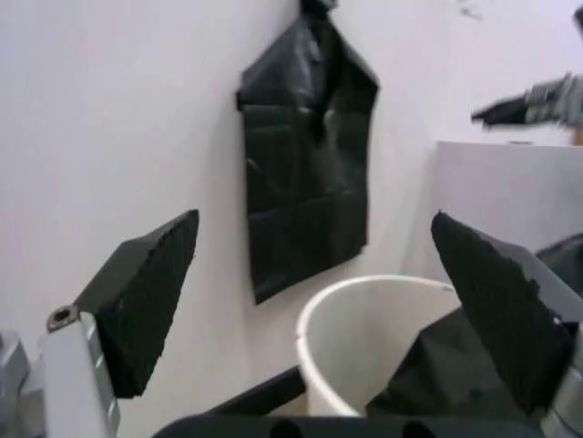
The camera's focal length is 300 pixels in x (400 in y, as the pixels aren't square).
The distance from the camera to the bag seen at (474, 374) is 20.4 centimeters.
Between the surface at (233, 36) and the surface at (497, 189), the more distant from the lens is the surface at (497, 189).
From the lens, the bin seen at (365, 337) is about 41.7 centimeters away.
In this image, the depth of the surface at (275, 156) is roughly 48.2 centimeters.
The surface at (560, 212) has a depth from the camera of 58.1 centimeters.
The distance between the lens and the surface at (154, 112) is 41.4 centimeters.
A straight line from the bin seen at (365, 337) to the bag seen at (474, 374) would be 21.7 centimeters long.
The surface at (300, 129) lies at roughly 50.7 centimeters from the camera.
